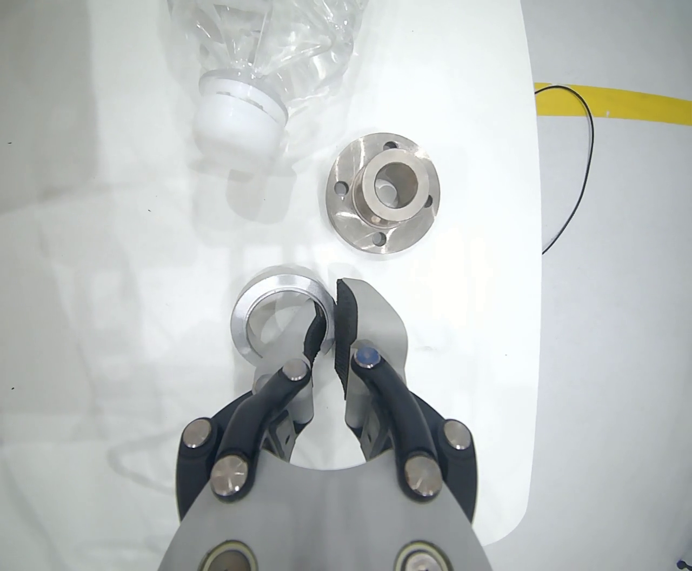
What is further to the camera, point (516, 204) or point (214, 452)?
point (516, 204)

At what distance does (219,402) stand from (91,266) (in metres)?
0.098

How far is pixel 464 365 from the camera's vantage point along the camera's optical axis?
0.152m

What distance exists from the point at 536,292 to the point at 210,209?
185 mm

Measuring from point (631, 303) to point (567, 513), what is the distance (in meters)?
0.847

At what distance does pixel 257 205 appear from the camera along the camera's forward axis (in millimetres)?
134

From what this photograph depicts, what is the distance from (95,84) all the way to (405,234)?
0.173m

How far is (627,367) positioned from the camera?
92.0 cm

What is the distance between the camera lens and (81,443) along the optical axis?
5.56 inches

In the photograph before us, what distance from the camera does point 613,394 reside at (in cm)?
92.1

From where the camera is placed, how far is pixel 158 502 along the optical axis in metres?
0.149

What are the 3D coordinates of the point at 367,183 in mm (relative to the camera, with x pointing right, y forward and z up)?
(12, 120, 48)

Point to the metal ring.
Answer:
(239, 326)

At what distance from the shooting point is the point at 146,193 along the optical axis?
12.7cm

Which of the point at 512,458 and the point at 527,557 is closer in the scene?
the point at 512,458

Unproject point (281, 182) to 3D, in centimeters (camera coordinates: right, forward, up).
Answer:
(-3.1, 13.4, 5.3)

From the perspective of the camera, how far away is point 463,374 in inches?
6.00

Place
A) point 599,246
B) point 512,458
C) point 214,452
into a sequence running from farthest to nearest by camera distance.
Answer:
point 599,246 > point 512,458 > point 214,452
